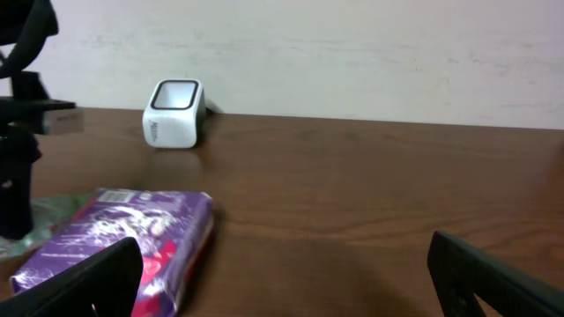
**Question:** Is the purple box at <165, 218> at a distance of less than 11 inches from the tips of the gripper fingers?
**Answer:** yep

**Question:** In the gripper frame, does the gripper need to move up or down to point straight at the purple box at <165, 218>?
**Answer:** down

